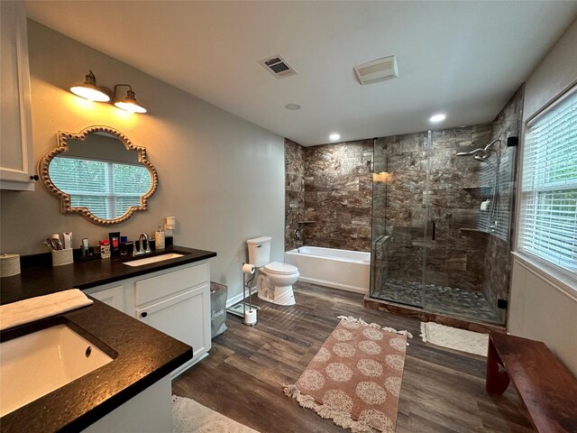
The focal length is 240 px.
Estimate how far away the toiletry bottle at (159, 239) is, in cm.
216.6
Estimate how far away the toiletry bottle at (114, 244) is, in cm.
188.4
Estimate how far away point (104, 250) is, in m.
1.802
